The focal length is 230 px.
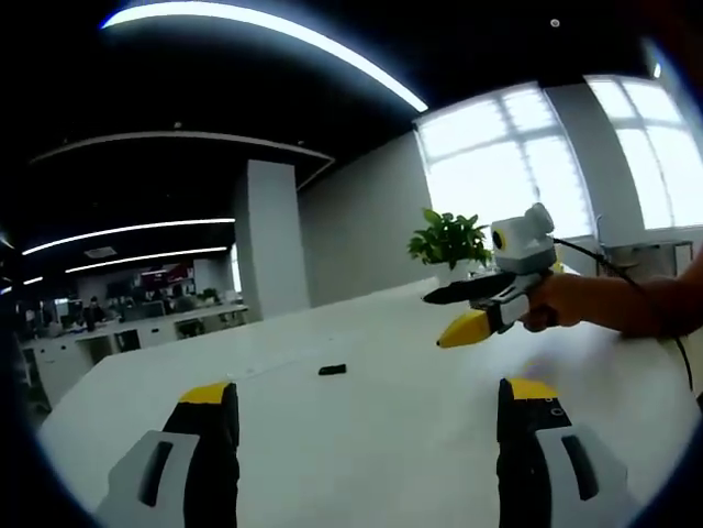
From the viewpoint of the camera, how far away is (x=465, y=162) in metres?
2.13

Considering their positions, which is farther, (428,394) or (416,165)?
(416,165)

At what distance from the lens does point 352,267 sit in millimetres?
3279

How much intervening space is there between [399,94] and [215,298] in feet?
16.17

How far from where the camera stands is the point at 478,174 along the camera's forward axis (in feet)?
6.76

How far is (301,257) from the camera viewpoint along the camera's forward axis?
9.568 ft

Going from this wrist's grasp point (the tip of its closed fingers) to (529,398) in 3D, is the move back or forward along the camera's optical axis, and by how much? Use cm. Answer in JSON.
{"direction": "back", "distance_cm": 5.4}

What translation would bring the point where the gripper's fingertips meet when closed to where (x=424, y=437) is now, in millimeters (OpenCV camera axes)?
(55, 83, 33)

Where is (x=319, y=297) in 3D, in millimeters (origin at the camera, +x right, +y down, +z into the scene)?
(-725, 325, 3857)

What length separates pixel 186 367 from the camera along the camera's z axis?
367 millimetres

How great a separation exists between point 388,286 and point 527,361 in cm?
268.6

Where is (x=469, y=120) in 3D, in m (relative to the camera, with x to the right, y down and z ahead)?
(1.198, -1.759, 1.958)

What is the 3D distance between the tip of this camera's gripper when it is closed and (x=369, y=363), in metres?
0.24

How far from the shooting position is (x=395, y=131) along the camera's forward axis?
2.53 metres

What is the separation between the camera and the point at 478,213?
2.14 metres

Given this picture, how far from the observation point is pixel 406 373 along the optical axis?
29.0 cm

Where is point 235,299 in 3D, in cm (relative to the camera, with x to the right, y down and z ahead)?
(-262.1, 44.6, 430.4)

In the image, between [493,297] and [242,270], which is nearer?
[493,297]

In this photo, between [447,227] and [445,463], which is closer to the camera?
[445,463]

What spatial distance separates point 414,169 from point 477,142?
0.82 metres

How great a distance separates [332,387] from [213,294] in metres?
5.26

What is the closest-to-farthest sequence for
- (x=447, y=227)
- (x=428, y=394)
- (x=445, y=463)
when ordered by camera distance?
(x=445, y=463) → (x=428, y=394) → (x=447, y=227)

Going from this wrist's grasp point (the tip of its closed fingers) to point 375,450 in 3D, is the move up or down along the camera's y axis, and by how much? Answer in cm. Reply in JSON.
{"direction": "down", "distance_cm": 8.9}

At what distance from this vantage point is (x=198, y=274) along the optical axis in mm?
4407

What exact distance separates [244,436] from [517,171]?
8.572ft

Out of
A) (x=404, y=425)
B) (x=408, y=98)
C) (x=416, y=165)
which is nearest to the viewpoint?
(x=404, y=425)

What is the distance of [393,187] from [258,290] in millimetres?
2023
